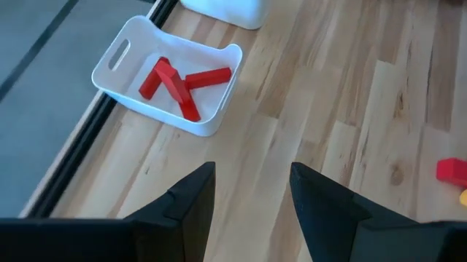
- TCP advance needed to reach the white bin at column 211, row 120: 20.7 centimetres.
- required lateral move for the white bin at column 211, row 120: Left.
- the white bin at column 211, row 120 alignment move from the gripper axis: Left by 4.2 centimetres; down by 3.7 centimetres.
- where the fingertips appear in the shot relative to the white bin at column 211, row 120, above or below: Below.
